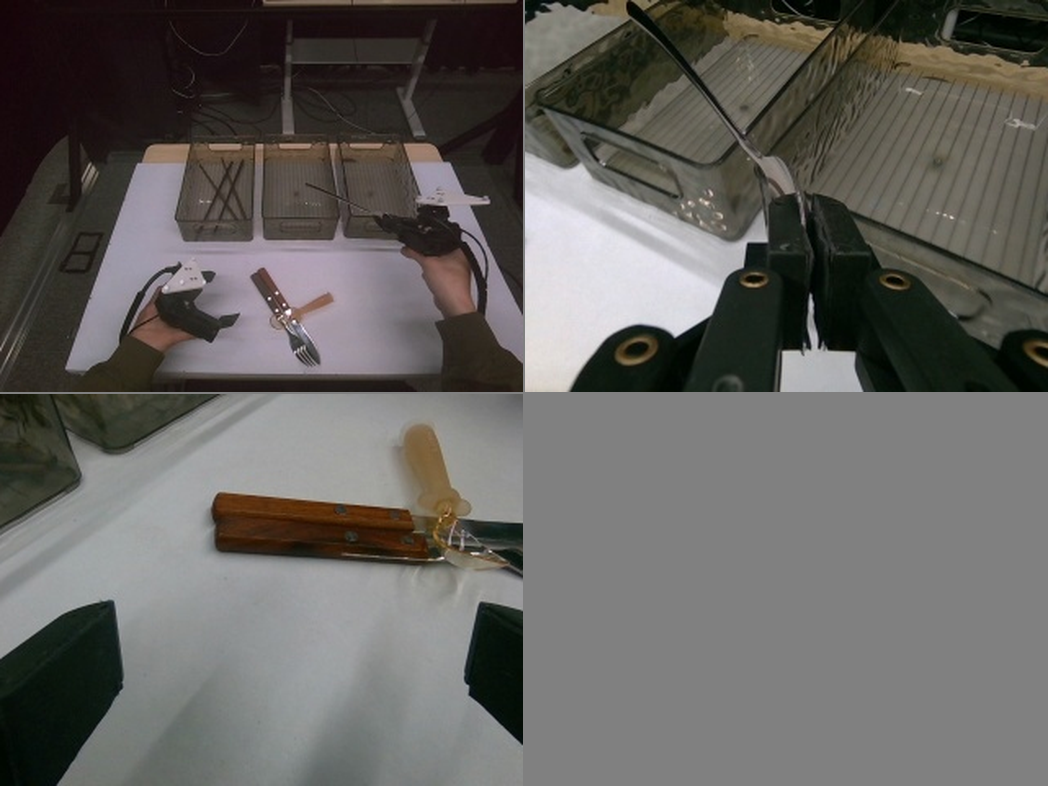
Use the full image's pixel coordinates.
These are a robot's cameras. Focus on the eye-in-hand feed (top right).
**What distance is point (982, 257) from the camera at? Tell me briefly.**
I'd say 225 mm.

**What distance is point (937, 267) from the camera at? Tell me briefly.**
I'd say 154 mm.

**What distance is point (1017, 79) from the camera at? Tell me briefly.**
I'd say 318 mm.

